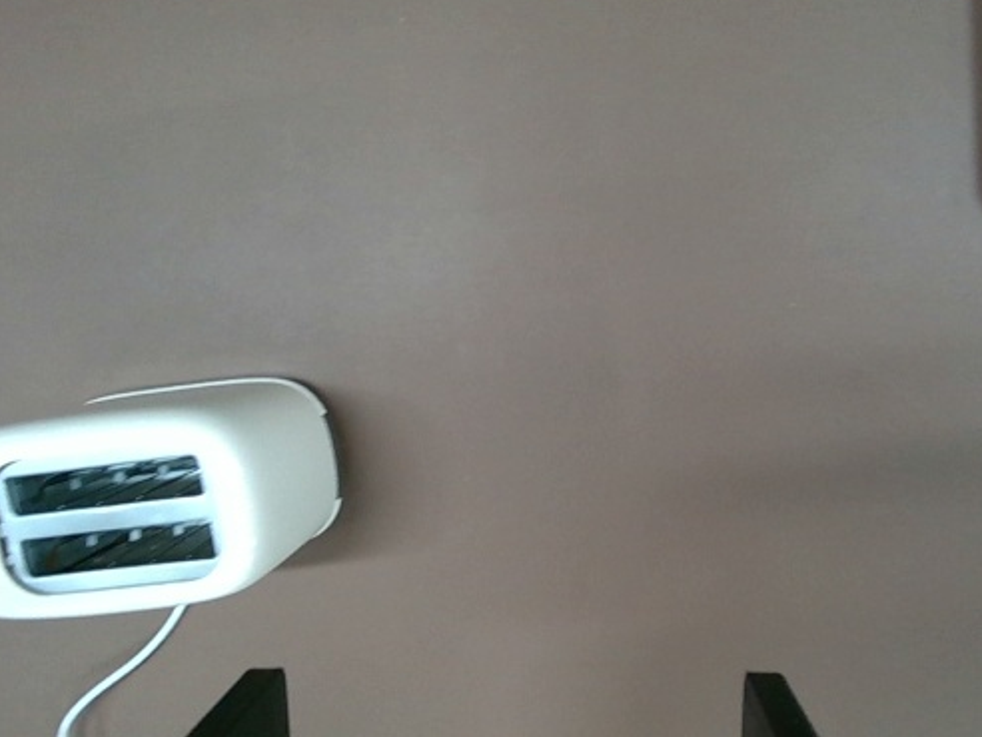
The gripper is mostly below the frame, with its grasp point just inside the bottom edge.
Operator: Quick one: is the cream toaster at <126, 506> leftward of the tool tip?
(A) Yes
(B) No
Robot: (A) Yes
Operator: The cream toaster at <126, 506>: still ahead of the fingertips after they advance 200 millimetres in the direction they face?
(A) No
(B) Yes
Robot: (B) Yes
